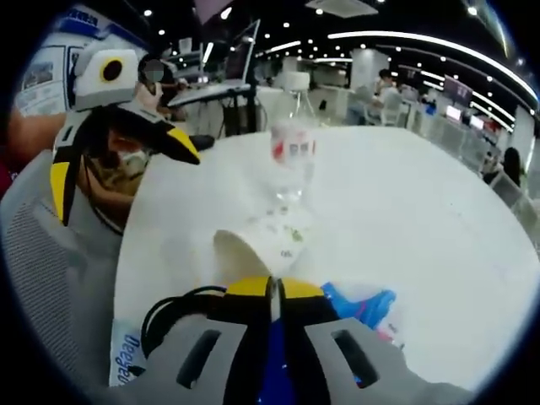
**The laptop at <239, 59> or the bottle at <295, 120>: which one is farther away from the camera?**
That would be the laptop.

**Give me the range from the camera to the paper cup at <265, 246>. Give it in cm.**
It's 12.9 cm away.

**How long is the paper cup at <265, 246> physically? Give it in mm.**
86 mm end to end.

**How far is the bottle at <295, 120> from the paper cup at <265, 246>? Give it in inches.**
It comes to 5.8 in.

